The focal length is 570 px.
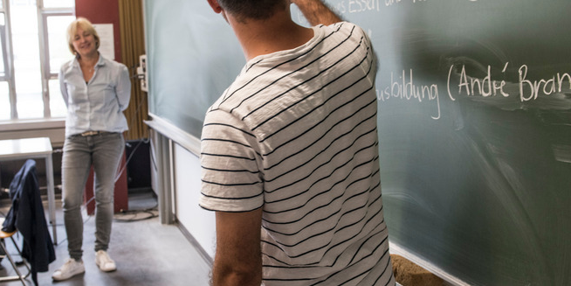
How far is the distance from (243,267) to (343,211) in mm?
225

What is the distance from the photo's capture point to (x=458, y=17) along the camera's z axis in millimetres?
1306

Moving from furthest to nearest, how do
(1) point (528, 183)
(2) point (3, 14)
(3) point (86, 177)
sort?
(2) point (3, 14), (3) point (86, 177), (1) point (528, 183)

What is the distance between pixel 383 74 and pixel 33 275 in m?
2.46

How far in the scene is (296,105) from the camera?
38.6 inches

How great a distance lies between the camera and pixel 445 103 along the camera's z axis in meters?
1.39

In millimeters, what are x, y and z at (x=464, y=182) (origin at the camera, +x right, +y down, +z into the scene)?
(403, 89, 1356)

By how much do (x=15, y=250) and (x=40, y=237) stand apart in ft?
4.25

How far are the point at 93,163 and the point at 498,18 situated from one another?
305cm

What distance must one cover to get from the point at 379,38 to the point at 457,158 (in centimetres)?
42

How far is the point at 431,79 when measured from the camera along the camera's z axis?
4.69 ft

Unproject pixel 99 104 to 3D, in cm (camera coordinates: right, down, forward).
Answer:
(-120, -25, 360)

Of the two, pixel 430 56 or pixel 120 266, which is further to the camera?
pixel 120 266

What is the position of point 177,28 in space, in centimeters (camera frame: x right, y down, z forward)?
(-70, -75, 368)

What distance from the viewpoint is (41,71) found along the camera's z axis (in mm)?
5699

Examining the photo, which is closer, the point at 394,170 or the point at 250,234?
the point at 250,234

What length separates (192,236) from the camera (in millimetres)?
4315

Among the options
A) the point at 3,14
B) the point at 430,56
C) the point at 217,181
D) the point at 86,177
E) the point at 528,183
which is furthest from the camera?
the point at 3,14

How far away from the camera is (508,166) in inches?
48.2

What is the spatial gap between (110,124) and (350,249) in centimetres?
283

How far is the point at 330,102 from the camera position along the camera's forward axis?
3.38ft

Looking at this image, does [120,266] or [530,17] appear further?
[120,266]

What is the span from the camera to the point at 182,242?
438cm
